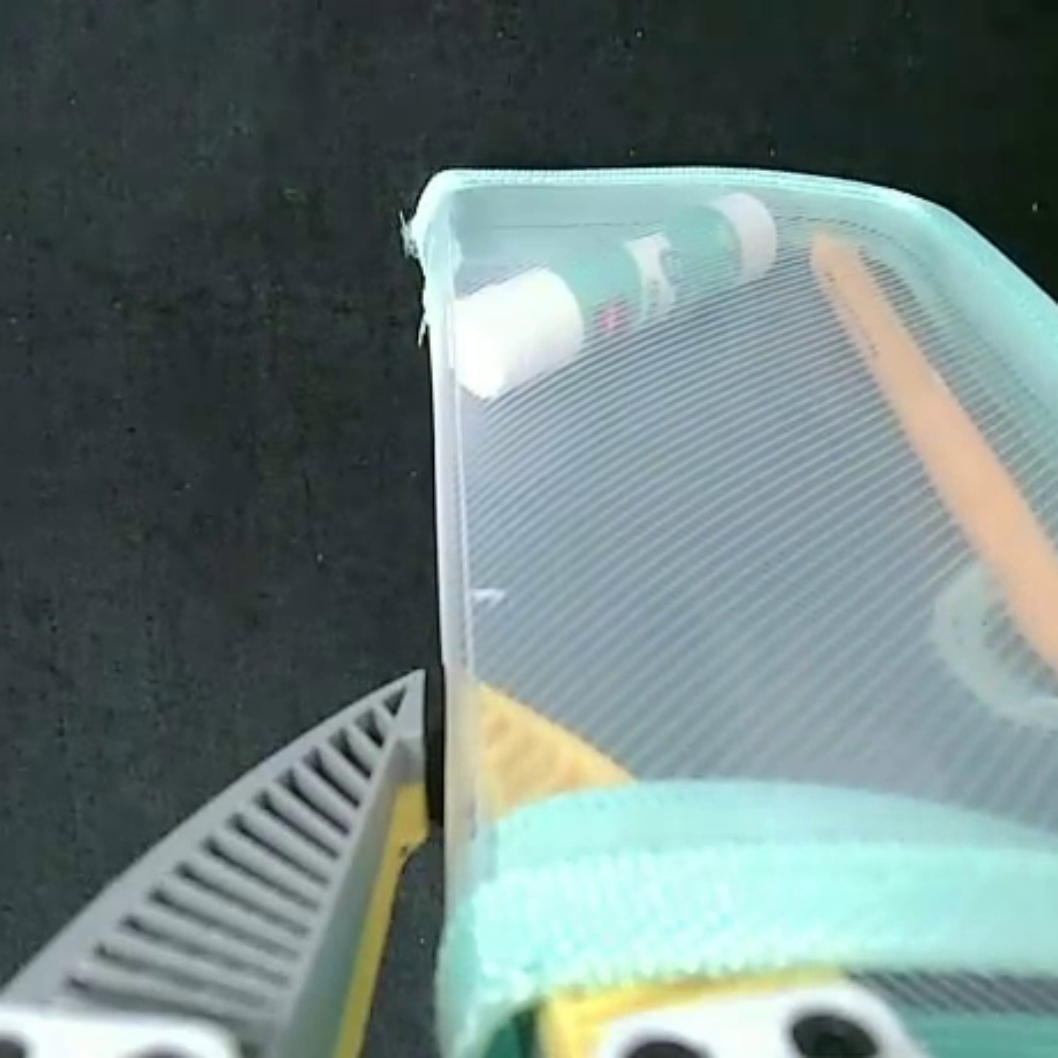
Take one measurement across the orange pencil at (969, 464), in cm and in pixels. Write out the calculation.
Actual size: about 1.3 cm
Opposite edges: (934, 487), (991, 452)
Apparent size = sqrt((991 - 934)^2 + (487 - 452)^2) = 67 px
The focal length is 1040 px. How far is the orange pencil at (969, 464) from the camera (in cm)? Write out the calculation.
Depth = focal length * actual size / apparent size = 1040 * 1.3 / 67 = 20.2 cm
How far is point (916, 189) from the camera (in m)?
0.259
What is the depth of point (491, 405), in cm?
24.2
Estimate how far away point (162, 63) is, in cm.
26.8
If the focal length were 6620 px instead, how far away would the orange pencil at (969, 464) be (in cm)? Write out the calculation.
Depth = focal length * actual size / apparent size = 6620 * 1.3 / 67 = 128.4 cm
